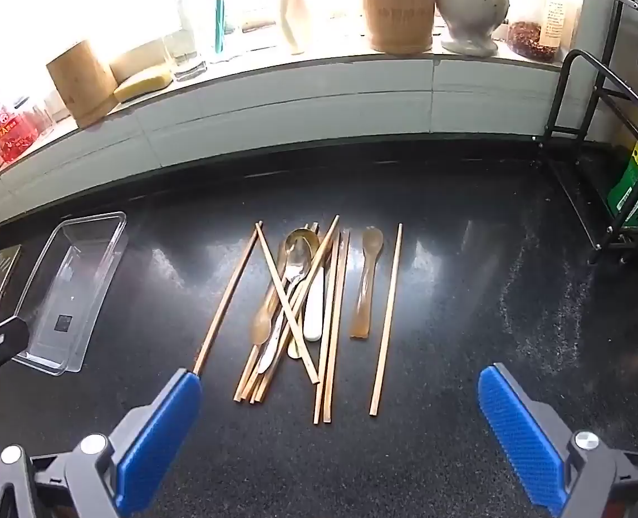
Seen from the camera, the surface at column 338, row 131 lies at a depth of 48.6 cm.
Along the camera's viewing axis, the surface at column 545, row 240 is 38.3 cm out.
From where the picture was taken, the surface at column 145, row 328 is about 39.6 cm away.
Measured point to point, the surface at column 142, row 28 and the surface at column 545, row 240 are 69.0 cm apart.
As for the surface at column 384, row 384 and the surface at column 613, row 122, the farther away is the surface at column 613, row 122.
